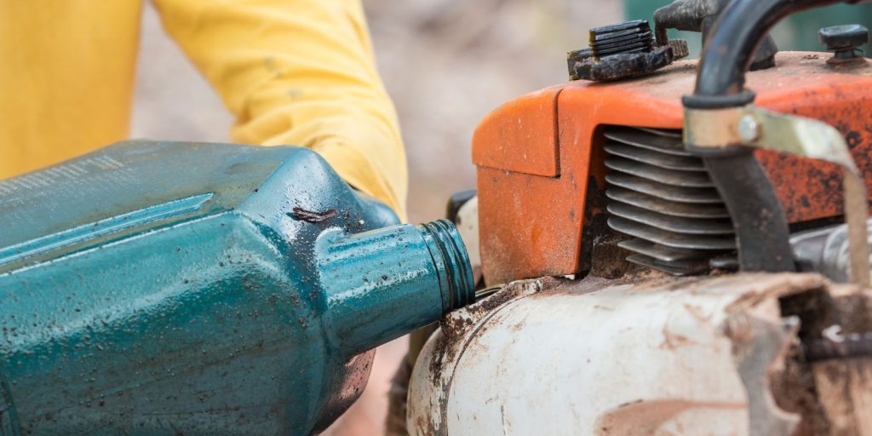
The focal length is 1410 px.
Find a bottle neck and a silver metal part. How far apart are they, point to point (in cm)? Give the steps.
Bottle neck: pixel (391, 281), depth ≈ 61.4 cm
Silver metal part: pixel (663, 202), depth ≈ 57.9 cm
Gap in the image plane ≈ 11.8 cm
Depth gap = 61.4 - 57.9 = 3.5 cm
Distance = sqrt(gap in the image plane^2 + depth gap^2) = sqrt(11.8^2 + 3.5^2) = 12.3 cm
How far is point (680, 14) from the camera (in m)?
0.623
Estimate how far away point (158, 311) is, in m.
0.566
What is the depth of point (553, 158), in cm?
62.9
